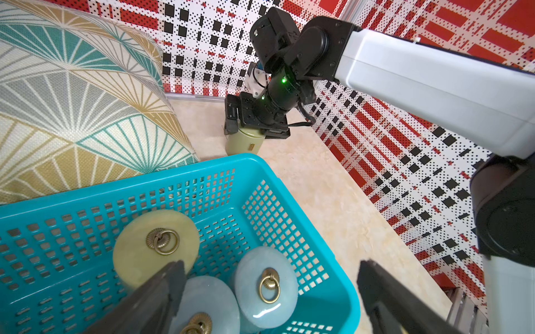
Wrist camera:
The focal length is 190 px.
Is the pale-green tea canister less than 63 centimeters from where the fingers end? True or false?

True

